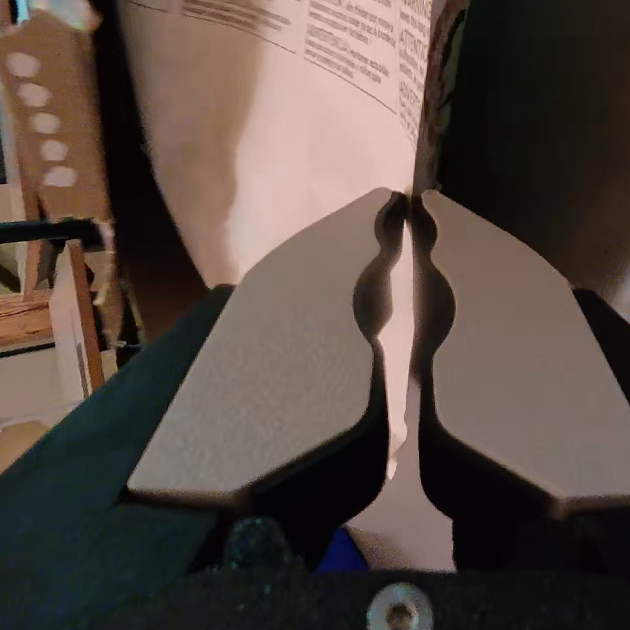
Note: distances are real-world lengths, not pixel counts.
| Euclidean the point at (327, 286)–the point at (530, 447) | 42 mm. |
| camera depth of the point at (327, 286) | 95 mm. |
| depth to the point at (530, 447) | 68 mm. |
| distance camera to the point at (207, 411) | 78 mm. |
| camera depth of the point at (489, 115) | 173 mm. |
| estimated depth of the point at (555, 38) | 144 mm. |
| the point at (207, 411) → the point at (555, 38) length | 141 mm. |
